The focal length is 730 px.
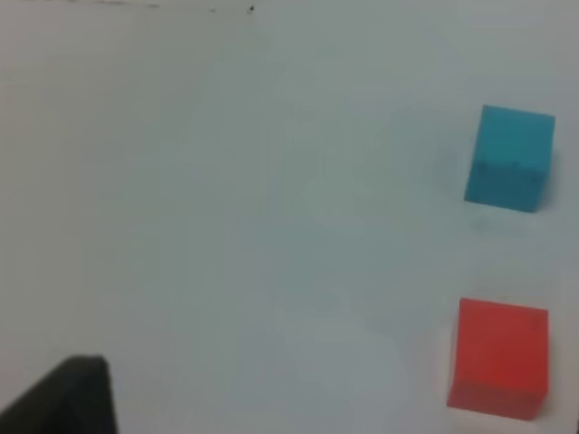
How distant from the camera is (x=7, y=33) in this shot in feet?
1.679

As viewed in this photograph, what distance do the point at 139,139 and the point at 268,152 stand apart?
0.262 ft

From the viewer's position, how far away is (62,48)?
50.1 cm

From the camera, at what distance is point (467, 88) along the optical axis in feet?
1.524

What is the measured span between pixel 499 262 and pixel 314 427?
13.2cm

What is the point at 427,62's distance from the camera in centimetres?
47.9

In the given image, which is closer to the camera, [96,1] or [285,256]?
[285,256]

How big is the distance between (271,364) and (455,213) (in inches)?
5.27

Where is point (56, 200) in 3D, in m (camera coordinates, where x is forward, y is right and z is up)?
(0.429, -0.133, 0.010)

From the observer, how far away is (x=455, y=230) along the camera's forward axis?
1.325 ft

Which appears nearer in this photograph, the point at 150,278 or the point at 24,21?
the point at 150,278

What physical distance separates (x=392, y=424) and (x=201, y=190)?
0.171 metres

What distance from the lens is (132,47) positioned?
1.637 ft

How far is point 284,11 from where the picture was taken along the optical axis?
515 mm

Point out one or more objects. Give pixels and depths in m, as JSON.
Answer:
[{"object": "red cube", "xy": [499, 357], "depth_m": 0.323}, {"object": "cyan-blue cube", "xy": [510, 157], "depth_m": 0.378}]

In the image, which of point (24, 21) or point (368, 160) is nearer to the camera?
point (368, 160)

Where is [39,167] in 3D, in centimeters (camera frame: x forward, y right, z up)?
(44.3, -14.8, 2.9)

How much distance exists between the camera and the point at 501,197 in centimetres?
40.1
